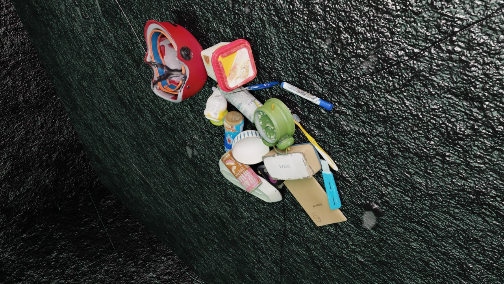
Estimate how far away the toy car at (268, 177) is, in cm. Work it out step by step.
Edge pixels: (258, 166), (282, 187)
Actual size parallel to the image plane ≈ 10.5 cm
Size in pixels = sqrt((282 - 258)^2 + (187 - 166)^2) = 32 px
Focal length ≈ 360 px
Distance from the camera = focal length * actual size / size in pixels = 360 * 10.5 / 32 = 118.1 cm
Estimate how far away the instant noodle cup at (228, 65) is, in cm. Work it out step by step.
Edge pixels: (207, 72), (253, 56)
Actual size parallel to the image plane ≈ 12.9 cm
Size in pixels = sqrt((253 - 207)^2 + (72 - 56)^2) = 49 px
Distance from the camera = focal length * actual size / size in pixels = 360 * 12.9 / 49 = 94.8 cm
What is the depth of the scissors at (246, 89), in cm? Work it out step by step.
Edge pixels: (221, 93), (279, 83)
Actual size parallel to the image plane ≈ 14.9 cm
Size in pixels = sqrt((279 - 221)^2 + (93 - 83)^2) = 59 px
Distance from the camera = focal length * actual size / size in pixels = 360 * 14.9 / 59 = 90.9 cm
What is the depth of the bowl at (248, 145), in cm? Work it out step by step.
Edge pixels: (231, 148), (269, 148)
Actual size parallel to the image plane ≈ 11.8 cm
Size in pixels = 269 - 231 = 38 px
Distance from the camera = focal length * actual size / size in pixels = 360 * 11.8 / 38 = 111.8 cm
